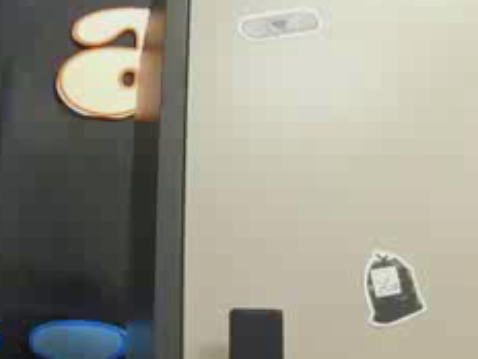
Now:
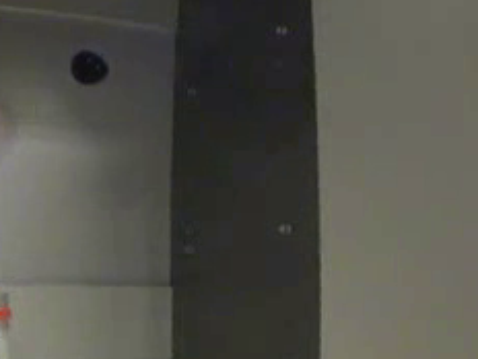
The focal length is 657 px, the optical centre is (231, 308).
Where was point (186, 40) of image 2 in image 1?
hidden
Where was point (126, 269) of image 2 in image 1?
hidden
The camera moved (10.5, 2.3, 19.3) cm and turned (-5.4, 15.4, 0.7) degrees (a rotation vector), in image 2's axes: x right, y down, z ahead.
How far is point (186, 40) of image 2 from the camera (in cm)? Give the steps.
Same point in image 1: hidden, so can't triangulate
Depth ≈ 60.4 cm
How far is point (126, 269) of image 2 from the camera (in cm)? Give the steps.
Same point in image 1: hidden, so can't triangulate
Depth ≈ 61.2 cm
